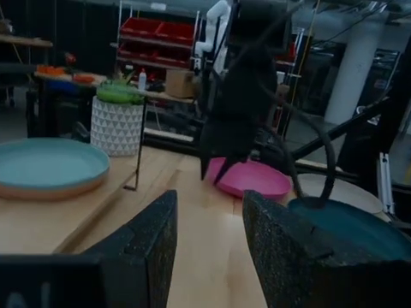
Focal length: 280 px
Is the spot at pixel [345, 63] nearer than 10m to the camera or not? (yes/no) Yes.
quick check: the spot at pixel [84, 40] or the tan plate at [42, 187] closer to cam? The tan plate at [42, 187].
Work out which of the spot at pixel [54, 158] and the spot at pixel [361, 37] is closer to the camera. The spot at pixel [54, 158].
Say the depth of the spot at pixel [316, 215]. Approx. 0.52m.
The spot at pixel [47, 96] and the spot at pixel [186, 52]: how much farther off is the second one? Approx. 0.84m.
How far apart, point to point, are the spot at pixel [345, 63] and the tan plate at [42, 187]? Approx. 5.22m.
